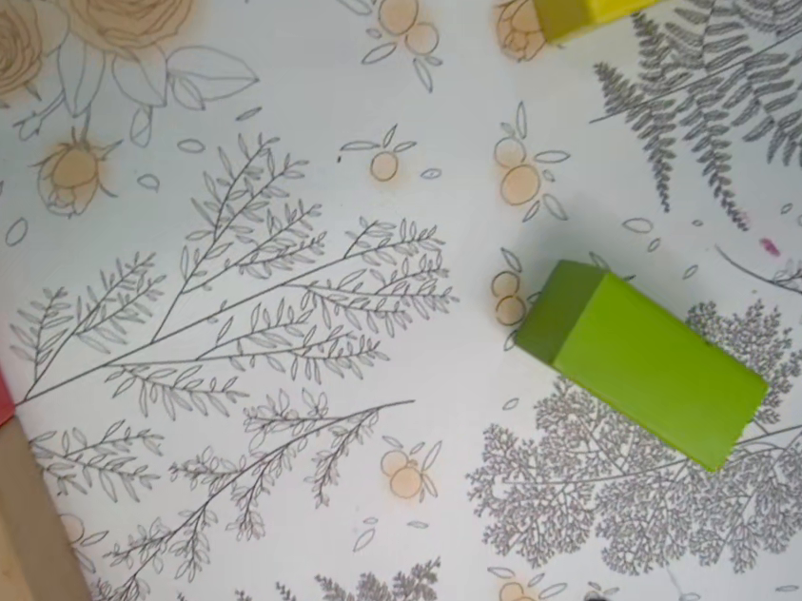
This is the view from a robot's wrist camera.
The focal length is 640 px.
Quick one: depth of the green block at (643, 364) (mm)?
178 millimeters
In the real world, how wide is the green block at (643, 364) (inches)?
1.1 inches
